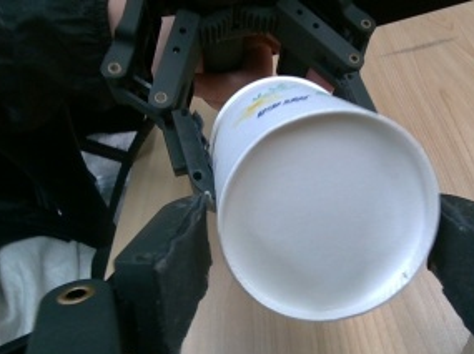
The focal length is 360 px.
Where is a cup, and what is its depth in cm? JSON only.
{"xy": [325, 195], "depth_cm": 8.4}
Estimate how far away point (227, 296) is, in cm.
28.0
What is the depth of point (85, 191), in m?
0.47
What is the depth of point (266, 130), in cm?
7.8
